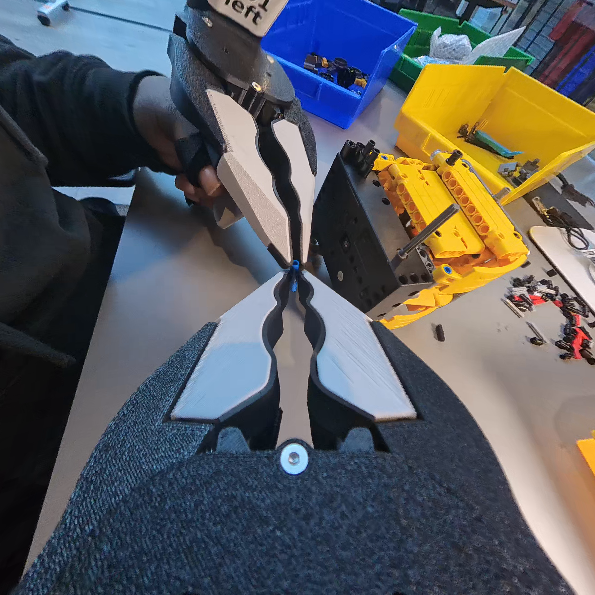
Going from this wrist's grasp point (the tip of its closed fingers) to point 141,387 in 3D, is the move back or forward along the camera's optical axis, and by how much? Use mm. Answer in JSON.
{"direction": "back", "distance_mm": 82}

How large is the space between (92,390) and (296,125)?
0.218 meters

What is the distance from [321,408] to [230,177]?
0.118 meters

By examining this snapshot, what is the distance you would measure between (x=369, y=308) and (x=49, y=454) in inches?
8.23

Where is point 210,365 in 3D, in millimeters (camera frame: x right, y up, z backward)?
(-27, -21, -77)

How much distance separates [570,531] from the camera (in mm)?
174

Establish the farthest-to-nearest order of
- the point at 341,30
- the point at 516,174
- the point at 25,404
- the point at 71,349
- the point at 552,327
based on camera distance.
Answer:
the point at 341,30 > the point at 516,174 > the point at 552,327 > the point at 71,349 > the point at 25,404

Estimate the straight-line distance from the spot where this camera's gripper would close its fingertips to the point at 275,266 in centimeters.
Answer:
8.8

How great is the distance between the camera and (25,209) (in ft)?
0.528

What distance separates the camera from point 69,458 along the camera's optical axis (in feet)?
0.450

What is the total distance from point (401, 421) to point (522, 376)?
0.840ft

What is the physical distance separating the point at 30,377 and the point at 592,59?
18.392ft

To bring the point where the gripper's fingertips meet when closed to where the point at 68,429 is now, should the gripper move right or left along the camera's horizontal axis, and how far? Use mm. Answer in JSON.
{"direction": "left", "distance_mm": 131}

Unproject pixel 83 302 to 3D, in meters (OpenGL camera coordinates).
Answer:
(-0.155, -0.004, -0.181)

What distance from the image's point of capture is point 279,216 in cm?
13.2

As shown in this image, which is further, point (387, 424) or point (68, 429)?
point (68, 429)

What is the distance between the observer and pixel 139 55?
5.968 ft

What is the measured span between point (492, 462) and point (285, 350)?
0.497 feet

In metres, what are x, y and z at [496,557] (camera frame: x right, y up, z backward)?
(0.032, -0.041, -0.040)

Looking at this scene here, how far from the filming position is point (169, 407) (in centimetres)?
6.5

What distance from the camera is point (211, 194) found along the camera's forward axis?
6.03 inches

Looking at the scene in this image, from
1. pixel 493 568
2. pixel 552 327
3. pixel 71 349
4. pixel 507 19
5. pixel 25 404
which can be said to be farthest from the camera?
pixel 507 19

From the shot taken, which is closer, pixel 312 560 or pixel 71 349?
pixel 312 560

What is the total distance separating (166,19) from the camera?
224.9 cm

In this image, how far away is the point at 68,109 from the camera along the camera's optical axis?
0.627 feet

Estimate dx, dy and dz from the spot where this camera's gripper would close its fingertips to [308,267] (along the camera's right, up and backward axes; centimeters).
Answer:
(1.1, 1.5, -9.5)

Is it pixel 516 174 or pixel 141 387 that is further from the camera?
pixel 516 174
